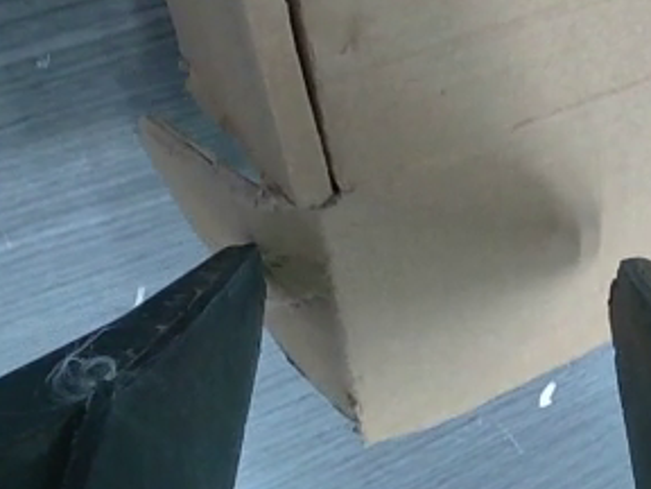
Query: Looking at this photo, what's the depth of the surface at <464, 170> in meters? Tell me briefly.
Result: That's 0.130 meters.
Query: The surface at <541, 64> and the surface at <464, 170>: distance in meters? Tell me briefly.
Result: I'd say 0.019 meters.
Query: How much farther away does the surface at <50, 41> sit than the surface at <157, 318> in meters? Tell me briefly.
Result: 0.046 meters.
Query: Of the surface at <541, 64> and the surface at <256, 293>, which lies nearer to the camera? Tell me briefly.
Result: Closer: the surface at <541, 64>
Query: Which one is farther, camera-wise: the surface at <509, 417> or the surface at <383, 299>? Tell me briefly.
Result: The surface at <509, 417> lies farther out.
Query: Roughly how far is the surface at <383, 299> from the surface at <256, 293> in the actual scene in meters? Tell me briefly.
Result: Just about 0.024 meters.
